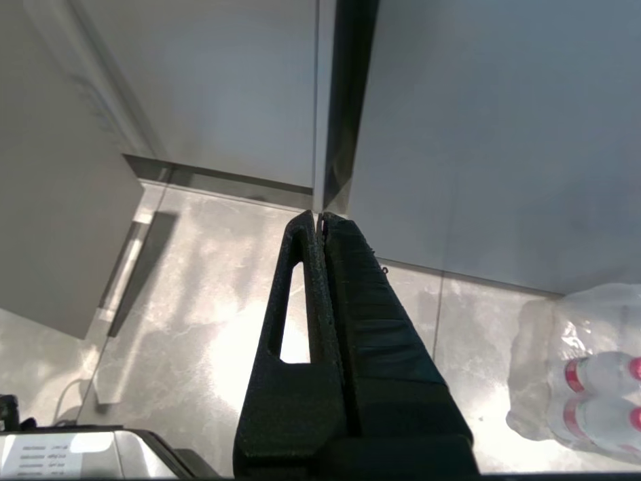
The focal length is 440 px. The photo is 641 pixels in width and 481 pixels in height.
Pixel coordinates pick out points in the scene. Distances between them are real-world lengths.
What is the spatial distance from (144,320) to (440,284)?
0.545 meters

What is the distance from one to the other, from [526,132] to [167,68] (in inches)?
17.04

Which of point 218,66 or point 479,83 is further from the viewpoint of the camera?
point 218,66

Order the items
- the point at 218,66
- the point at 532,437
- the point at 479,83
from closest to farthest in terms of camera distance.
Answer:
the point at 479,83 → the point at 218,66 → the point at 532,437

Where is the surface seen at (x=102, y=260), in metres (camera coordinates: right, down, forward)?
(-0.365, 0.033, 0.703)

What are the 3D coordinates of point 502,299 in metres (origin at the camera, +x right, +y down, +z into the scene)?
(0.328, 0.108, 0.820)

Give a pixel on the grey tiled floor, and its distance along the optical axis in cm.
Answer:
(176,282), 80.2 cm

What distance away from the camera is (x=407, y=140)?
47.1 cm

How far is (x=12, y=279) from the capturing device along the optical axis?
0.506 meters

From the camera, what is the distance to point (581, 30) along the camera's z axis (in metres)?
0.320

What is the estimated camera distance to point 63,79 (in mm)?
532

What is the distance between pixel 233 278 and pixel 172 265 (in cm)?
12.0

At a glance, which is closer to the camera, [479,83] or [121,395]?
[479,83]

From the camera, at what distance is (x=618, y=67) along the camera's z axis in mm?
343

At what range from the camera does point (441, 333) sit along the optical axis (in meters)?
0.794

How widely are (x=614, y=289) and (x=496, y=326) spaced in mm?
189

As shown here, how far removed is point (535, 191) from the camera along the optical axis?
0.512m

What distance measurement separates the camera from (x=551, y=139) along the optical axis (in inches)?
16.84
